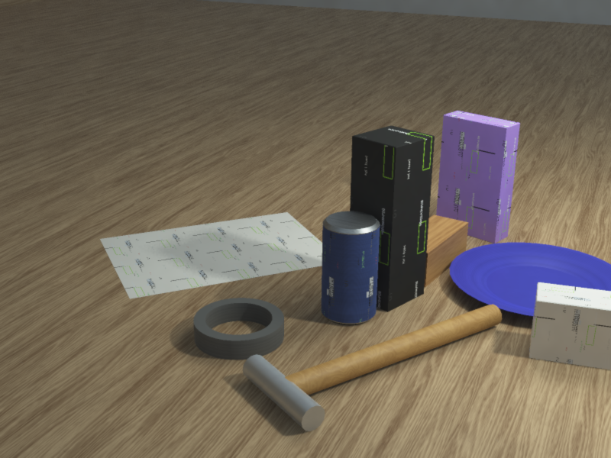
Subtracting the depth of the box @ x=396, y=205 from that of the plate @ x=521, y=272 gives 15 cm.
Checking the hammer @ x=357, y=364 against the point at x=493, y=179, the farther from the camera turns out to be the point at x=493, y=179.
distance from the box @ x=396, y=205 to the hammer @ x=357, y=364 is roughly 20 cm
